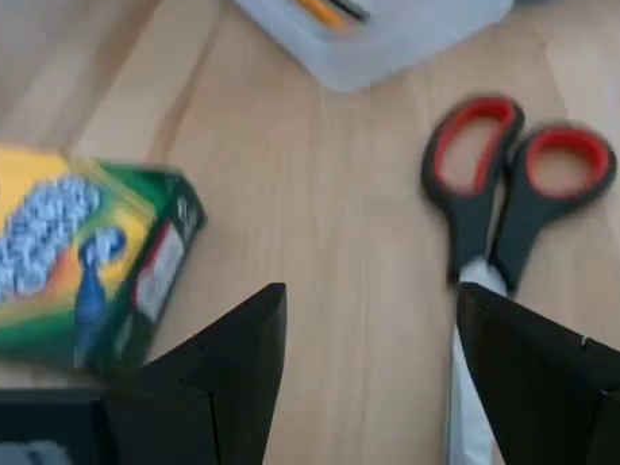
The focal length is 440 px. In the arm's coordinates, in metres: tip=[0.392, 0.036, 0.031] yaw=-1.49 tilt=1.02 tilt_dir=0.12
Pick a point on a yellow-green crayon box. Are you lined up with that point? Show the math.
Yellow-green crayon box: pixel (43, 237)
Where the gripper would land, going straight down: (368, 358)
Offset right in the picture ≈ -0.106 m
Offset up in the picture ≈ 0.032 m
Picture right, in the arm's axes = (cos(yaw), sin(yaw)) = (cos(-1.49), sin(-1.49)) = (0.081, -0.997)
Picture up, in the arm's axes = (-sin(yaw), cos(yaw)) = (0.997, 0.081)
Move = offset right × picture right + offset up × picture up = -0.106 × (0.081, -0.997) + 0.032 × (0.997, 0.081) = (0.023, 0.108) m
Target = tip + move = (0.392, 0.036) + (0.023, 0.108) = (0.415, 0.144) m
Length of the move = √(0.023² + 0.108²) = 0.110 m
Lined up (within 0.02 m)? 0.110 ≥ 0.02, so no
